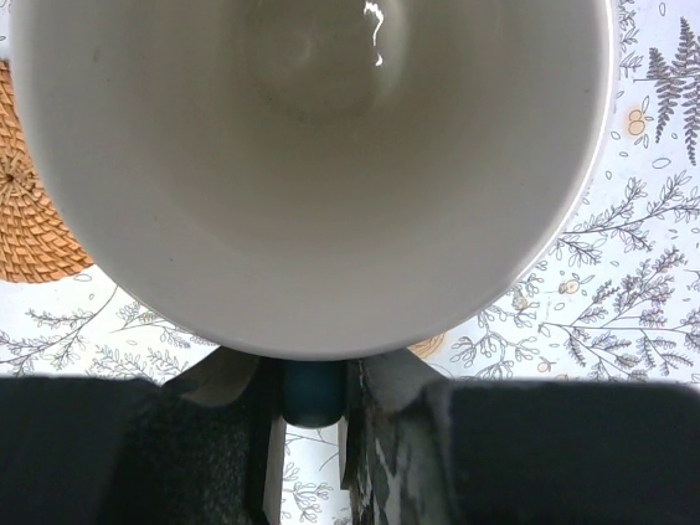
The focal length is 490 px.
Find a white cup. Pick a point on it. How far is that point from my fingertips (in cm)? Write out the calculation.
Where the fingertips would meet: pixel (313, 293), depth ≈ 14.9 cm
White cup: pixel (315, 139), depth ≈ 13.5 cm
Ahead = object depth - fingertip depth = 13.5 - 14.9 = -1.4 cm
Right of the fingertips ≈ 0.1 cm
Down from the fingertips ≈ -4.4 cm
Total distance = √(ahead² + right² + down²) = √((-1.4)² + 0.1² + (-4.4)²) = 4.6 cm
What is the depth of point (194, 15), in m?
0.102
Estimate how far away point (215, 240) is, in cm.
9.0
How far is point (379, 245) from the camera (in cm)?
9.3
